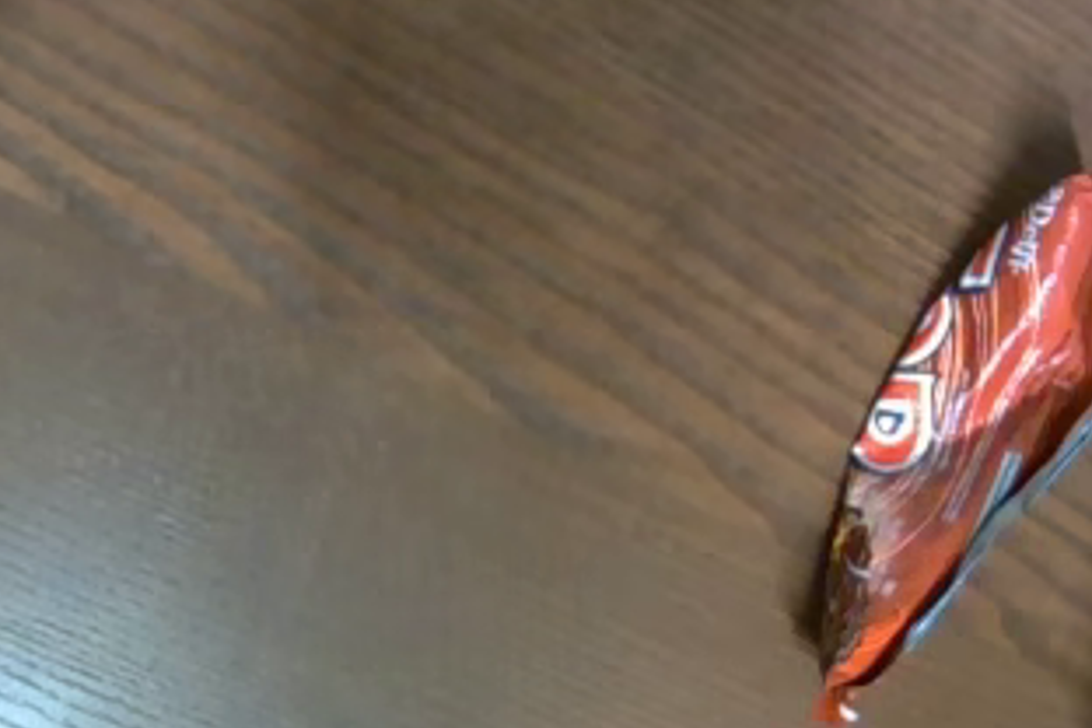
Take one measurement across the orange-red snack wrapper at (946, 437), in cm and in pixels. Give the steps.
Physical size ≈ 5.1 cm
Edges: (884, 385), (1025, 505)
Apparent size = sqrt((1025 - 884)^2 + (505 - 385)^2) = 185 px
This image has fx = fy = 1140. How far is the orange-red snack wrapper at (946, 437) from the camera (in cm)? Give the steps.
Distance from the camera = focal length * physical size / apparent size = 1140 * 5.1 / 185 = 31.4 cm
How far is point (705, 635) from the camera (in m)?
0.334
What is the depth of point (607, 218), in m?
0.320
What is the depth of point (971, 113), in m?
0.330
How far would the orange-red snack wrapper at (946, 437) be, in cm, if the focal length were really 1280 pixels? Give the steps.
Distance from the camera = focal length * physical size / apparent size = 1280 * 5.1 / 185 = 35.3 cm
